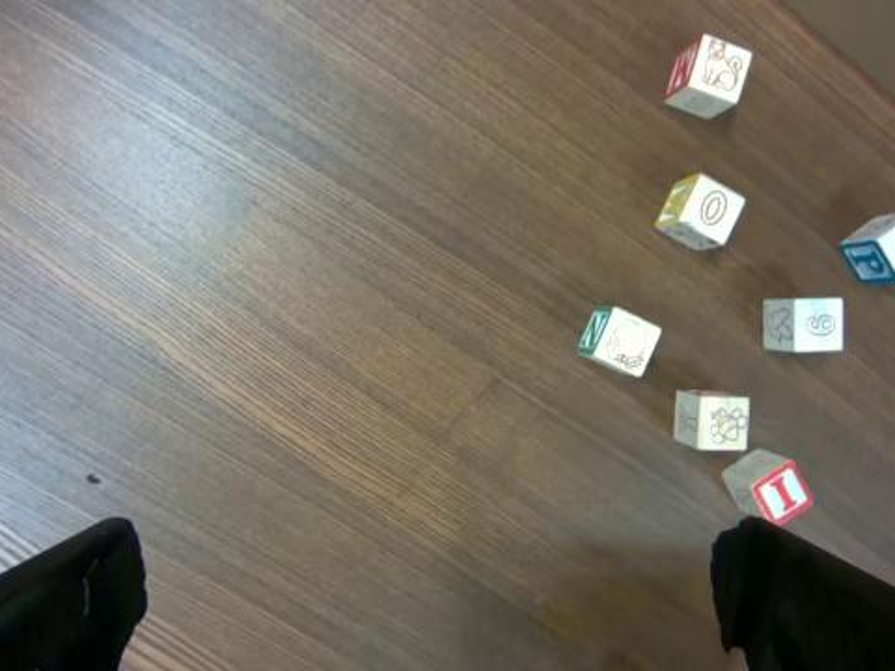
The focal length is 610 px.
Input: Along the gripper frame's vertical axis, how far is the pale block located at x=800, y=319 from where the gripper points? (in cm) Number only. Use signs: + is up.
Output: -6.9
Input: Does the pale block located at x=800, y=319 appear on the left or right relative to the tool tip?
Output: right
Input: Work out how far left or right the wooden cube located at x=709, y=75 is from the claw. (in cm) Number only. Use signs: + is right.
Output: 14.7
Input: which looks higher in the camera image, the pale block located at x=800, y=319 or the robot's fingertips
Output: the pale block located at x=800, y=319
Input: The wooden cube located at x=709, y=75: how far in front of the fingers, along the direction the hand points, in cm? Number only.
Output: 28.8
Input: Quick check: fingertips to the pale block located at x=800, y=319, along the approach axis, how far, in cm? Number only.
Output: 23.9
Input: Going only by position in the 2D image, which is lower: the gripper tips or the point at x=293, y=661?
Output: the point at x=293, y=661
